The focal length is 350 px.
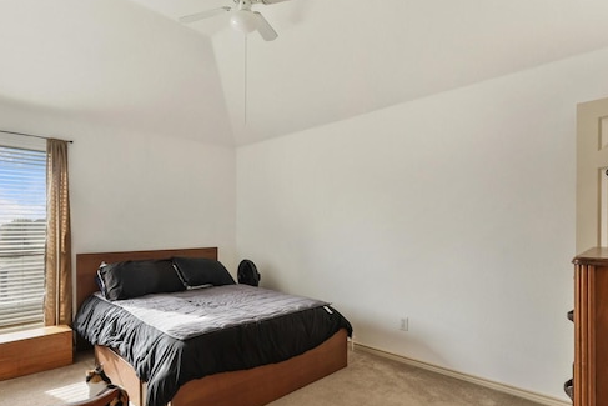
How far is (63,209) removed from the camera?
11.1 ft

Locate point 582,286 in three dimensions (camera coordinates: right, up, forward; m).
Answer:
(0.79, -0.24, 1.08)

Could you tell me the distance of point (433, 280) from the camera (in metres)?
3.30

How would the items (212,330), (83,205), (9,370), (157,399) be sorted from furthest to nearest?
(83,205), (9,370), (212,330), (157,399)

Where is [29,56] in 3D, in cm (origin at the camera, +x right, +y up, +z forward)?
(-231, 122, 288)

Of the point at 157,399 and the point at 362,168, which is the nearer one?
the point at 157,399

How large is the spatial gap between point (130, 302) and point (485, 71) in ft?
11.8

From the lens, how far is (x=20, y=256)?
3.14 metres

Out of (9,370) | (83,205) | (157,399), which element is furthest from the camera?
(83,205)

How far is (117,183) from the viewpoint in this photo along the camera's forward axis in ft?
12.7

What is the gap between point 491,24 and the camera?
2.74 meters

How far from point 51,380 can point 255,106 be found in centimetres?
340

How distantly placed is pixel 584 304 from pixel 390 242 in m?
2.51

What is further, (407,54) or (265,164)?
(265,164)

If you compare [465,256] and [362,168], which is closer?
[465,256]

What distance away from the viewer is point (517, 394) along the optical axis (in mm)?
2797

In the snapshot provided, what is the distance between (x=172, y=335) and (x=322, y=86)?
272 centimetres

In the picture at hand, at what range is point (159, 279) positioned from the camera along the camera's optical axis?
139 inches

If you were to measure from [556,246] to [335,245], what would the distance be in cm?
196

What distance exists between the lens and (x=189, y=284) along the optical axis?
3.80 m

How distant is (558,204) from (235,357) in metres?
2.55

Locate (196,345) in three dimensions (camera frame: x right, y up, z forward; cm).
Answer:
(-68, -90, 212)

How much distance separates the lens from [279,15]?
120 inches
